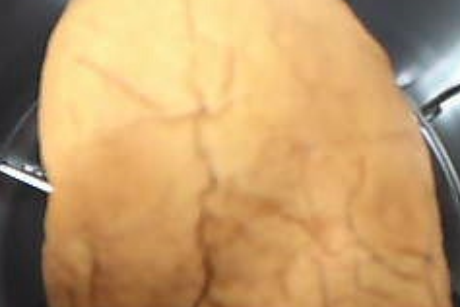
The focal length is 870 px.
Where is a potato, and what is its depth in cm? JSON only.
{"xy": [243, 245], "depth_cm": 9.2}
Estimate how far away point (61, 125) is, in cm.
10.1
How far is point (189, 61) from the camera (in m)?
0.10
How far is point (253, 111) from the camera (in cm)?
9.6
